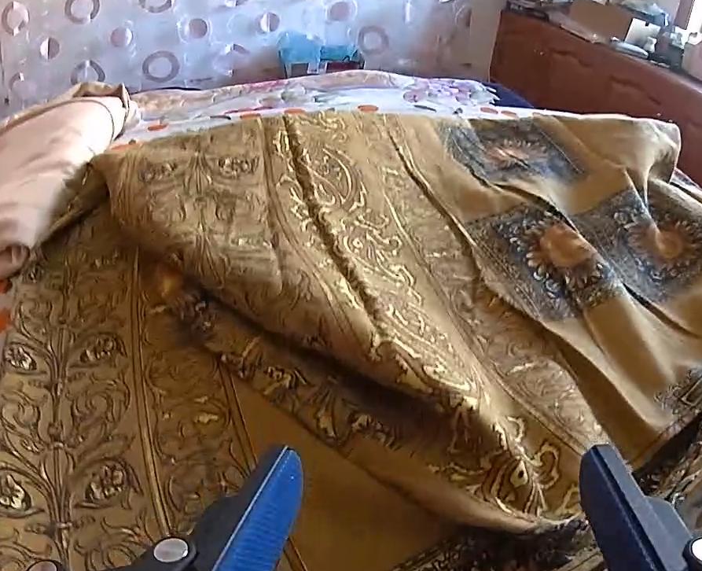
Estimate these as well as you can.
* **point (477, 527) distance from lens:** 152 mm
* **point (652, 281) distance from point (218, 113):** 1150 mm
* **nearer to lens (point (186, 17) / point (631, 333)):** Point (631, 333)
* **point (657, 72) / point (477, 527) distance:** 1682 mm
* **Distance (point (186, 17), point (388, 421)):** 2041 mm
* **point (218, 113) or point (652, 281) farther away:** Point (218, 113)
* **point (388, 421) distance to camera:** 178 mm
* **point (657, 72) depth from viewpoint:** 1272 mm
